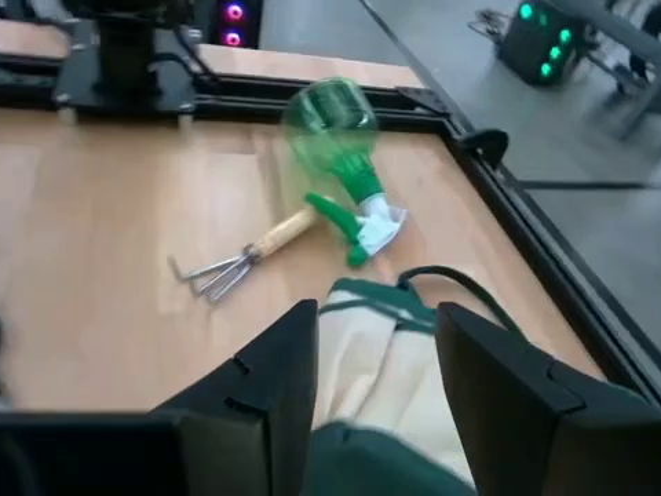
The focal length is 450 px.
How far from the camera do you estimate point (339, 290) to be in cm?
30.8

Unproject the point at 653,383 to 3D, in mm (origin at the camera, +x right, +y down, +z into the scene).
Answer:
(250, 105, 335)

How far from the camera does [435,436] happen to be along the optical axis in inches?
8.18

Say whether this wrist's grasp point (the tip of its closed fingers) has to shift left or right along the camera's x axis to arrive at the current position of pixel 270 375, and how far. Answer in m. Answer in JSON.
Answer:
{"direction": "left", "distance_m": 0.022}

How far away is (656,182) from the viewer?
257.1 cm

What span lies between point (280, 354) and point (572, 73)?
13.680 ft

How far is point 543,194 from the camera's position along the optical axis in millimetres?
2186

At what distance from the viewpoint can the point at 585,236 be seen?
2019mm

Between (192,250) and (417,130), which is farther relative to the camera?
(417,130)

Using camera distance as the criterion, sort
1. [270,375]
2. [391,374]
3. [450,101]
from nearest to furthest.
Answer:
[270,375] → [391,374] → [450,101]

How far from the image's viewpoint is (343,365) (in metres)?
0.24

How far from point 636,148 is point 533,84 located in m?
0.84

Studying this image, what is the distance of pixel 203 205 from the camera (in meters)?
0.39

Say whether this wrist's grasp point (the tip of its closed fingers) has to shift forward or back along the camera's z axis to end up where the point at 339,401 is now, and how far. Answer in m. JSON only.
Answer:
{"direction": "forward", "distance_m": 0.112}

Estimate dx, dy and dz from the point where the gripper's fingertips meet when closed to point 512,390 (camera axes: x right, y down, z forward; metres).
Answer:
(0.015, 0.003, -0.041)

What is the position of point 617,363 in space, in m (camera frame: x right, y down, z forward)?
(0.229, 0.092, 0.346)

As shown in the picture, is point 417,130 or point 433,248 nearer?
point 433,248

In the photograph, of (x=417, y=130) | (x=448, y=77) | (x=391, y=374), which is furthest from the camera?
(x=448, y=77)

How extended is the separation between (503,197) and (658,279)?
1.92 m

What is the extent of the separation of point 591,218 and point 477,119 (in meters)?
0.88

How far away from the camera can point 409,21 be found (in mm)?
3611

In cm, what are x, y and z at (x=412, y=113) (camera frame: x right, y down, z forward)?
(10.4, -17.0, 56.2)

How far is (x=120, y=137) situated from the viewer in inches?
16.99

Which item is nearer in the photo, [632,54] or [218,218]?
[218,218]

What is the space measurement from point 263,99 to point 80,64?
0.615 ft

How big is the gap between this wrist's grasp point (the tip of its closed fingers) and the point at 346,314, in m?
0.16

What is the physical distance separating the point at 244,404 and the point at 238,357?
1.6 centimetres
